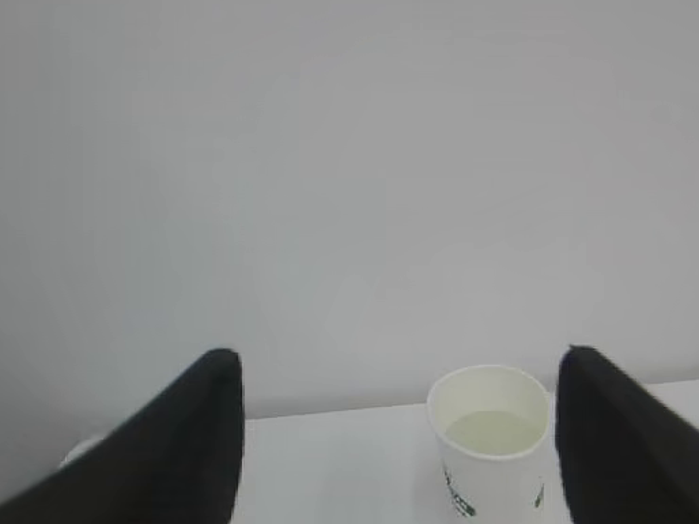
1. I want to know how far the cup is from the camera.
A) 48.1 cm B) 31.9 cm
A) 48.1 cm
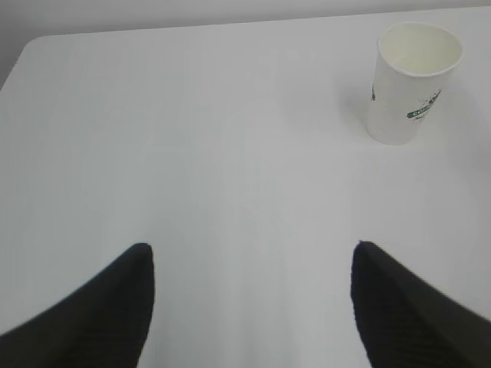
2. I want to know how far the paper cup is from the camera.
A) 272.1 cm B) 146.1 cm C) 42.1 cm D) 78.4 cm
C) 42.1 cm
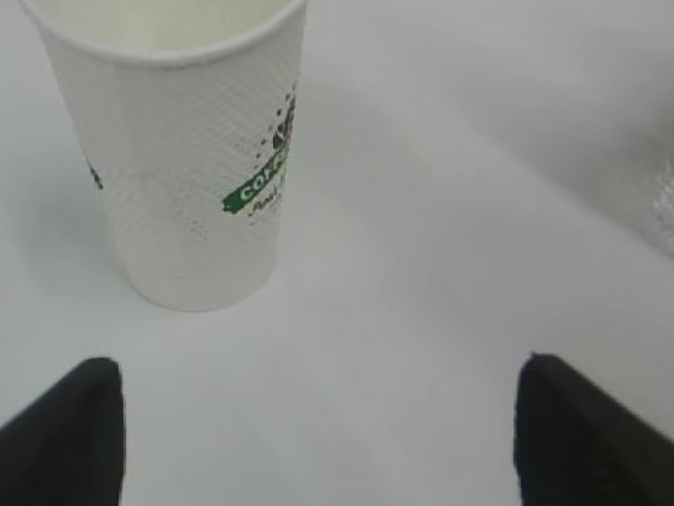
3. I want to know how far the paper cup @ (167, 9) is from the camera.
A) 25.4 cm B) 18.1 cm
A) 25.4 cm
